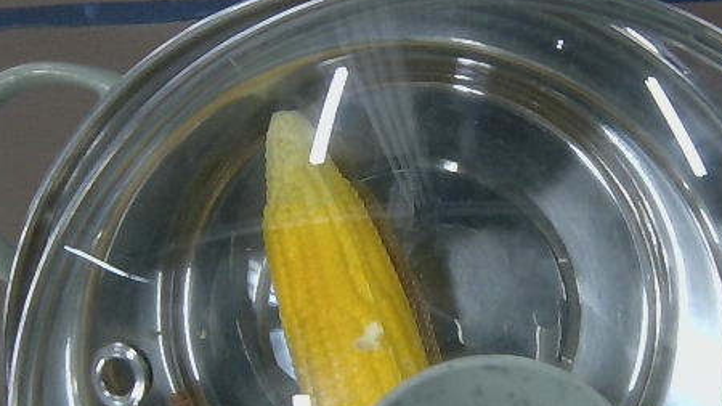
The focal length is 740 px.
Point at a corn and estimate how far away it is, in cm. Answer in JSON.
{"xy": [356, 345], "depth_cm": 25.8}
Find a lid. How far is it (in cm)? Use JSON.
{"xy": [602, 162], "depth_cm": 24.7}
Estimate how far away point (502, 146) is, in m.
0.251
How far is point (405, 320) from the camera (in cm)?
27.0
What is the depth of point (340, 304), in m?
0.258
